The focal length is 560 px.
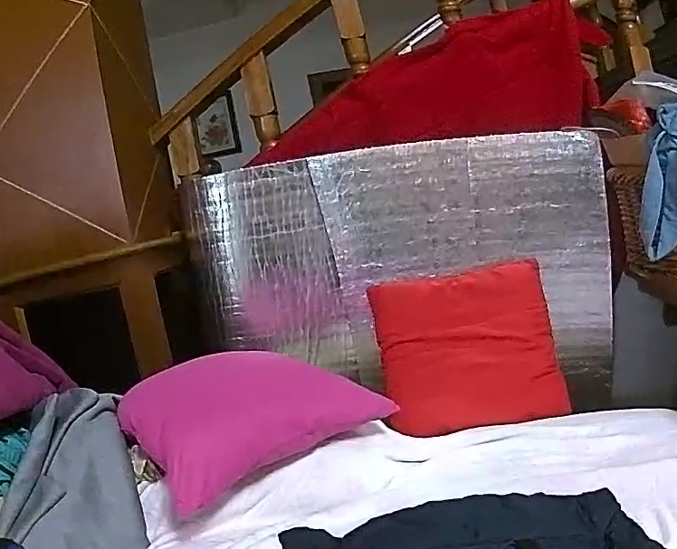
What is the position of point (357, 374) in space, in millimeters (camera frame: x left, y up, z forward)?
(-46, -243, 1339)

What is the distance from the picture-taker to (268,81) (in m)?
1.332

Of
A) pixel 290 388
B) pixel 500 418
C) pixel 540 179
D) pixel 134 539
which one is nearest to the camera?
pixel 134 539

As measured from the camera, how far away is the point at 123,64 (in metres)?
1.210

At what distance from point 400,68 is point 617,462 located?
3.126 feet

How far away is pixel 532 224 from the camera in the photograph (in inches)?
48.99

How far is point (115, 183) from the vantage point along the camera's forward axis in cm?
110.7

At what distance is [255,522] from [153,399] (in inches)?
10.61

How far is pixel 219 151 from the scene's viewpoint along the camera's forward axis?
467.0 centimetres

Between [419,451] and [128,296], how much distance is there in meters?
0.685

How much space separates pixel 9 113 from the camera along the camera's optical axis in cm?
108.5

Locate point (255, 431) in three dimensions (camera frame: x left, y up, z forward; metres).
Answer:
(0.124, -0.237, 0.807)

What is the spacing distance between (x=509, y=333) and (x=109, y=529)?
0.881 m

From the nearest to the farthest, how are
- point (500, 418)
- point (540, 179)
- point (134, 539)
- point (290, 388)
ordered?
1. point (134, 539)
2. point (290, 388)
3. point (500, 418)
4. point (540, 179)

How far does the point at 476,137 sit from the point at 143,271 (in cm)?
79.7

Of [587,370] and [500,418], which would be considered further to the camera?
[587,370]

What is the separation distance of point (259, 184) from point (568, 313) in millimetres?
791

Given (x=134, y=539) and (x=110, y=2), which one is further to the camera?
(x=110, y=2)

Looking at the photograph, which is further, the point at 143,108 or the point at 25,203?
the point at 143,108

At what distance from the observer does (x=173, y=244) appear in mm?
1273

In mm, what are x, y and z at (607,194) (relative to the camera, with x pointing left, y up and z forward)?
(-628, 208, 1185)

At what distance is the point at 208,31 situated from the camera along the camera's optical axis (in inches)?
169.90

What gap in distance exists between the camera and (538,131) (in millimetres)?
1209
